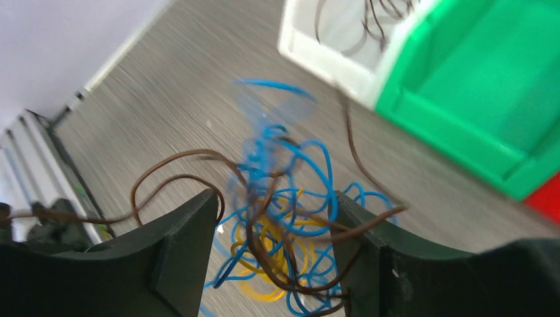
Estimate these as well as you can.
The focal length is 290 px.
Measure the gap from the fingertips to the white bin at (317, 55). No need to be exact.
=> 170 millimeters
